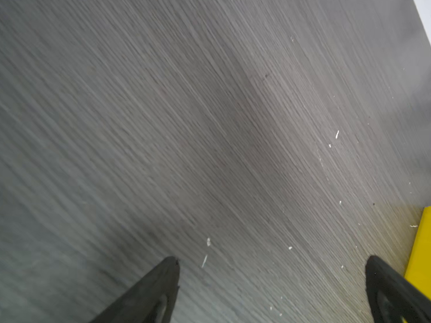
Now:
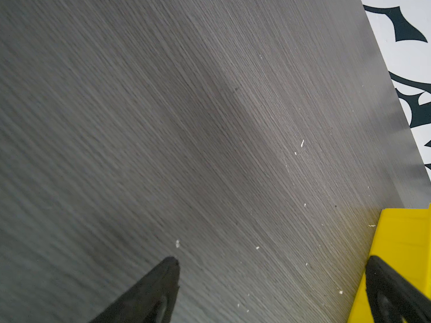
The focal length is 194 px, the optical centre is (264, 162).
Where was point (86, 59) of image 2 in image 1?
[114, 48]
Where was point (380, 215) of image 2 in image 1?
[423, 213]
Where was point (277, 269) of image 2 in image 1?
[311, 271]
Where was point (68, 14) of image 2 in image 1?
[96, 1]
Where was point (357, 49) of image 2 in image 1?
[397, 27]
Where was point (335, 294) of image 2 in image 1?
hidden
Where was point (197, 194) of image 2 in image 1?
[227, 189]
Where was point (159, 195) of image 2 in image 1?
[189, 190]
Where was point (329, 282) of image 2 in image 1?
hidden
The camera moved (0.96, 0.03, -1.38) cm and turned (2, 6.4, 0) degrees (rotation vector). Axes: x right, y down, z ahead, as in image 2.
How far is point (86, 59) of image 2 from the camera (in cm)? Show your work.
In image 1: (114, 48)
Lens distortion: small, but non-square pixels can throw off triangulation
Estimated depth ≈ 11.9 cm
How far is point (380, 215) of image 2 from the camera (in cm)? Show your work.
In image 1: (423, 213)
Lens distortion: small
Without the rotation = (423, 213) rotated by (-2, -6.4, 0) degrees = (391, 216)
Shift in x = 391 − 380 = 11 px
Pixels from centre = 391 − 264 = 127 px
Depth = (focal length × move right − pixels from centre × move ahead) ÷ shift = (194 × 0.96 − 127 × (-1.38)) ÷ 11 = (186.24 − (-175.26)) ÷ 11 = 361.5 ÷ 11 = 32.9 cm
